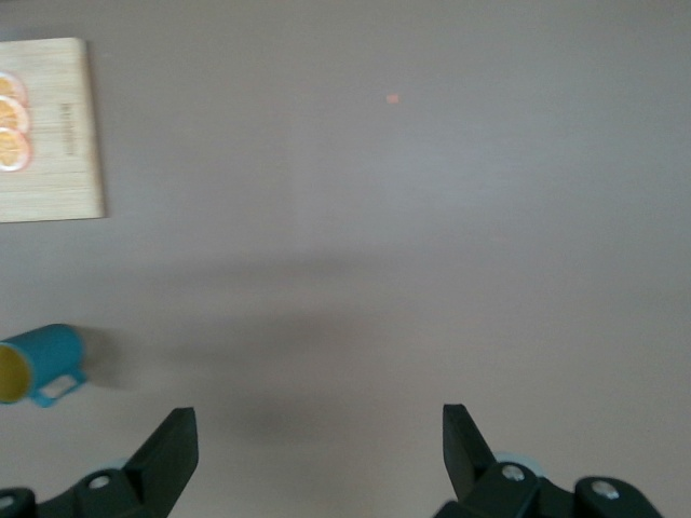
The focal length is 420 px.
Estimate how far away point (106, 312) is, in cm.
60.4
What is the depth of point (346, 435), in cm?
60.3
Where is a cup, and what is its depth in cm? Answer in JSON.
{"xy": [41, 356], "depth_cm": 53.6}
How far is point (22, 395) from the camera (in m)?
0.53
